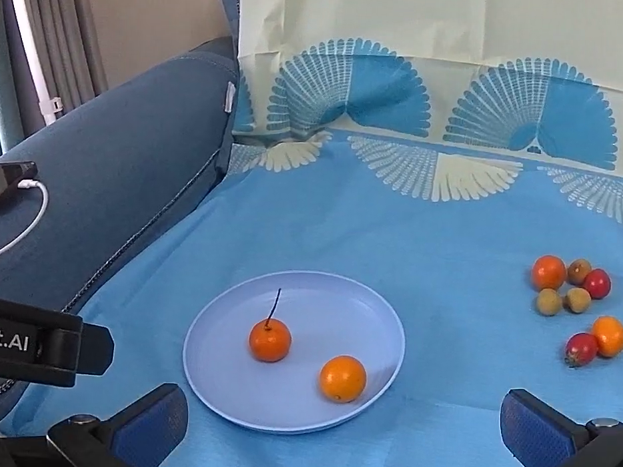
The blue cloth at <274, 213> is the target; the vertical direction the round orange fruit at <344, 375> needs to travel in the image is up.
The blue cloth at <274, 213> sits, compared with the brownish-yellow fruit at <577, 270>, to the left in the photo.
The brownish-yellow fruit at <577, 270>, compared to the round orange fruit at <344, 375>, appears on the right side in the image.
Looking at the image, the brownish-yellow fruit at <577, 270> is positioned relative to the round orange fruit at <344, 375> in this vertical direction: up.
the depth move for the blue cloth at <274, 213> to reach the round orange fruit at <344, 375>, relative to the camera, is closer
